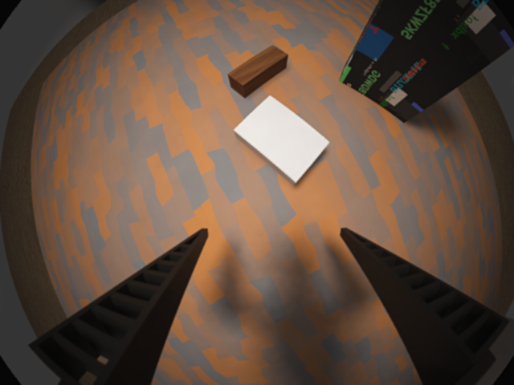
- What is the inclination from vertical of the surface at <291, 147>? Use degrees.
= 90
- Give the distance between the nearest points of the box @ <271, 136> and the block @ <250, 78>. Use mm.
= 25
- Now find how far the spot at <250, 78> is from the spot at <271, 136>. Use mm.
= 68
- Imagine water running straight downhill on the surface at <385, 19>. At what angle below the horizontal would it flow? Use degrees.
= 90
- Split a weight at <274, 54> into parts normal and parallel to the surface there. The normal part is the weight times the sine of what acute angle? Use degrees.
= 90
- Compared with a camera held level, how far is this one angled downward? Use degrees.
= 85
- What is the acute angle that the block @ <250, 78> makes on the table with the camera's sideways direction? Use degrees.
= 44
